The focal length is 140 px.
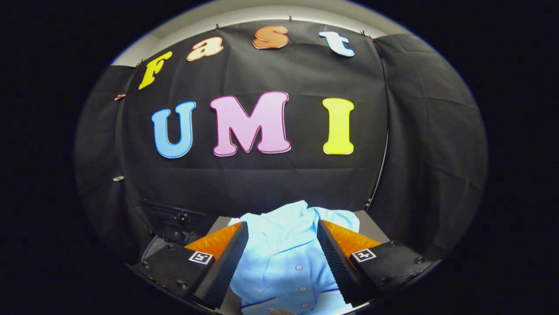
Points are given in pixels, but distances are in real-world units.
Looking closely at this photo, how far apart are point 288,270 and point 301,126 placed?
572mm

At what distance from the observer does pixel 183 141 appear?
1.885ft

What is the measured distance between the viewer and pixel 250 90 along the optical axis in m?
0.544

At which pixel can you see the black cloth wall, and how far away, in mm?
(270, 183), 646 mm

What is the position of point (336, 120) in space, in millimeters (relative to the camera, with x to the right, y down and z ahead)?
(241, -224, 585)

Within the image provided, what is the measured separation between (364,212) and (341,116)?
0.485 meters

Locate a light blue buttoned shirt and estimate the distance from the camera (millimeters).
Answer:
(286, 262), 165 millimeters

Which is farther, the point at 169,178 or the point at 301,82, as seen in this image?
the point at 169,178

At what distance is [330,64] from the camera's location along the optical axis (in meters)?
0.512

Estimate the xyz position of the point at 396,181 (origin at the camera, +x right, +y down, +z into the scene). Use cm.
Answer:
(59.9, 11.0, 57.8)

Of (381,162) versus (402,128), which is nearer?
(402,128)

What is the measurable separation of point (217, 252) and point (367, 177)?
770 mm

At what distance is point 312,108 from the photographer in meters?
0.571

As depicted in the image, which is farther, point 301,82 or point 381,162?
point 381,162

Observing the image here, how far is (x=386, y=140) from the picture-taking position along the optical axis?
620 mm

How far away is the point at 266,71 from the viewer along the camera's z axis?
1.714 feet

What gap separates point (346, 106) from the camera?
1.862 feet

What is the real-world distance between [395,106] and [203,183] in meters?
1.099

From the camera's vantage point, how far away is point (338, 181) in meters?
0.662
